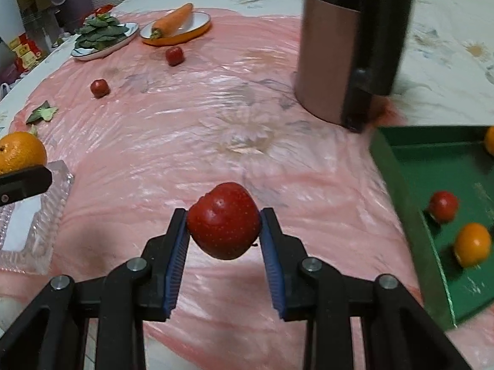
The breadth of the red fruit is about 1.2 inches.
Relative to the camera, the green tray sits at a depth of 10.0 inches.
The pink sheet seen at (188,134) appears at a camera distance of 12.2 inches.
Along the camera's viewing axis, the red fruit is 3.9 inches out.
